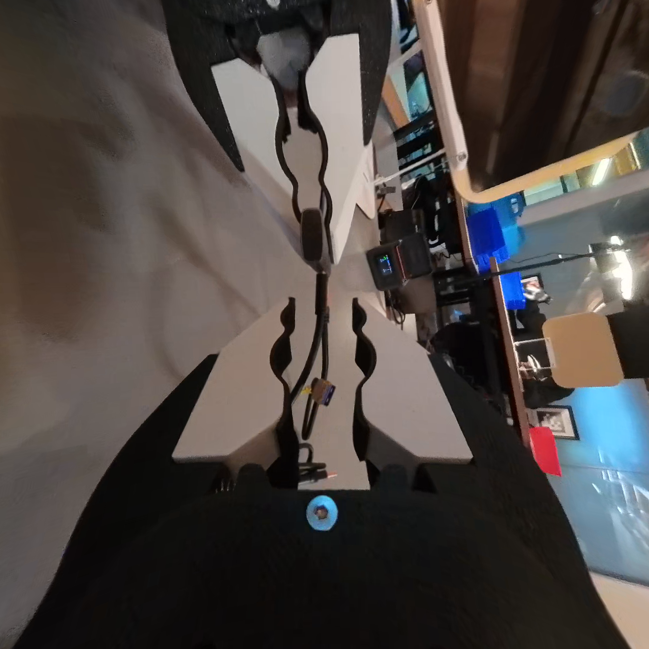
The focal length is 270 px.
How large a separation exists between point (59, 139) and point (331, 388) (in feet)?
0.680

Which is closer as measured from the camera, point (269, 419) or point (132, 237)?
point (269, 419)

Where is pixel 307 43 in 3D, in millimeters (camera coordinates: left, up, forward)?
(8, 130, 126)

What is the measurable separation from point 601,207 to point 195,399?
14.719 ft

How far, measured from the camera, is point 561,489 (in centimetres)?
286.4

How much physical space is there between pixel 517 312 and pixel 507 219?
2.094 ft

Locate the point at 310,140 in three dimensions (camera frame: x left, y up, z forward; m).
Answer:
(0.020, 0.255, 0.377)

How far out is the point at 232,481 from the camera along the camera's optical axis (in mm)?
66

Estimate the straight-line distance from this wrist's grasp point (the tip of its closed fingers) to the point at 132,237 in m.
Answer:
0.131

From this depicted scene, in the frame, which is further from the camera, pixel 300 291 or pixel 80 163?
pixel 300 291

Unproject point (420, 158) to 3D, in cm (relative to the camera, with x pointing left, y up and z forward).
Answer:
(-80.6, 139.0, 228.3)

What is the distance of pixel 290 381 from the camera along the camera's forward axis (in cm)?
27.0

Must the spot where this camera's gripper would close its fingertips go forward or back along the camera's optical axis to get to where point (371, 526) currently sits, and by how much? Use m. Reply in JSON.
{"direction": "back", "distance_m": 0.105}

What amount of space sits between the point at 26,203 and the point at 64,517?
155 mm

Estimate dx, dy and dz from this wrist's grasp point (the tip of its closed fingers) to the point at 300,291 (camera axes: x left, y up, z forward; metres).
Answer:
(0.027, 0.024, 0.154)

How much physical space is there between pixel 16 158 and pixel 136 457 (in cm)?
17.5

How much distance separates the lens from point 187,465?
0.062 m

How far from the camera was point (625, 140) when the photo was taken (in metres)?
0.367

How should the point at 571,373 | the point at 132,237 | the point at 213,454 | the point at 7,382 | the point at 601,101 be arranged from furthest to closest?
the point at 571,373 → the point at 601,101 → the point at 132,237 → the point at 7,382 → the point at 213,454

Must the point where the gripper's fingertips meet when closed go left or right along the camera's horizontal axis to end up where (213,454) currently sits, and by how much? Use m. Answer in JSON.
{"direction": "left", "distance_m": 0.026}

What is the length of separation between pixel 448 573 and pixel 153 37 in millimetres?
341

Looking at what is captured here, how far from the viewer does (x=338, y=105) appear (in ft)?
0.408

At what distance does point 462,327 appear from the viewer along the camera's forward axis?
1.863 meters

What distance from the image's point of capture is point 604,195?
2.974 m

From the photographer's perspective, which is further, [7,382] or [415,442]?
[7,382]

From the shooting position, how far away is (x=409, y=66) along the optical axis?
252.4 centimetres

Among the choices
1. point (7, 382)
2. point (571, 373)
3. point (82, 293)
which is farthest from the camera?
point (571, 373)
